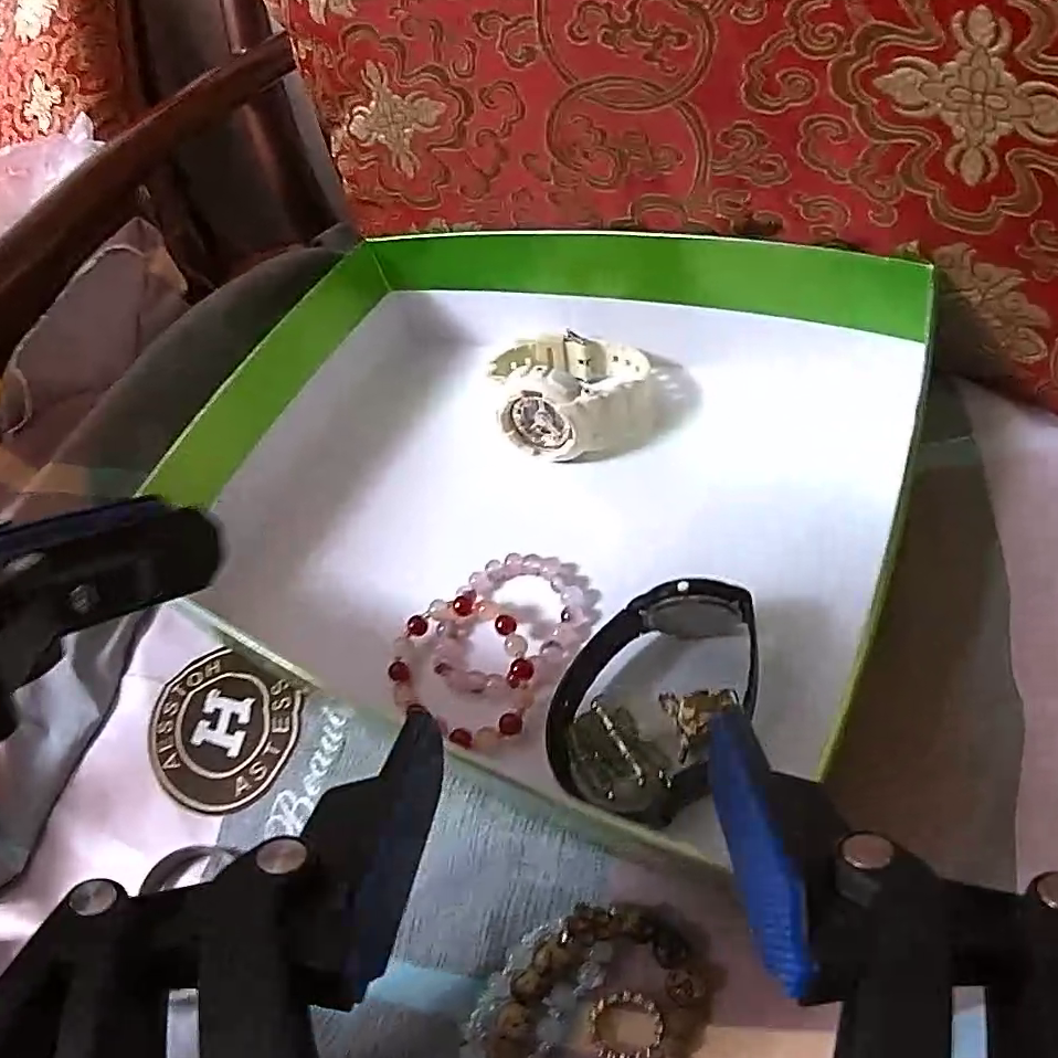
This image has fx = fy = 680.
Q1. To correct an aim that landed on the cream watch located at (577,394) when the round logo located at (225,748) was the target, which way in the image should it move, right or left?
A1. Left

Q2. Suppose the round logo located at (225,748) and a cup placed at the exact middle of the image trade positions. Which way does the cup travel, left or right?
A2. Left

